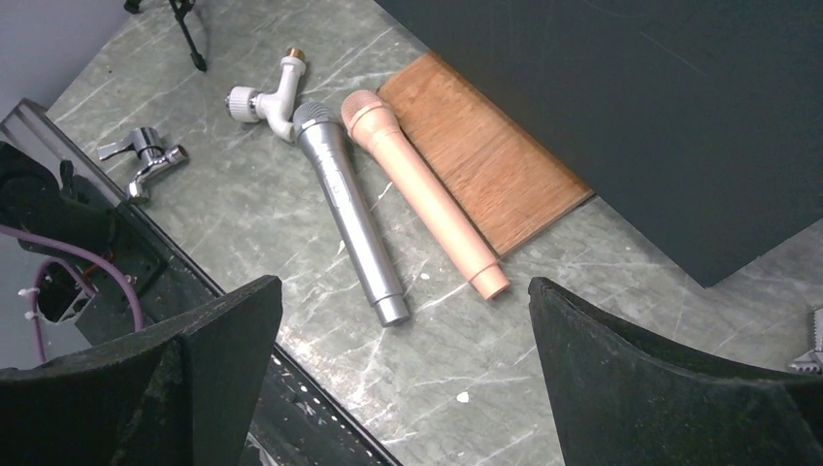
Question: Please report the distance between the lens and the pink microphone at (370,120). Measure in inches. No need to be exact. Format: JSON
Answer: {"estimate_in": 15}

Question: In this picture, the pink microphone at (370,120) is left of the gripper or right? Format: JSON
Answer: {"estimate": "left"}

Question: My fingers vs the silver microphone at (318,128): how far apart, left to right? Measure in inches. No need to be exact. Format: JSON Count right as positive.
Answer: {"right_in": -4}

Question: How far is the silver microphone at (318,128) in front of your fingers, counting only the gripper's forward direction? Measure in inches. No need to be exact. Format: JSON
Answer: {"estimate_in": 10}

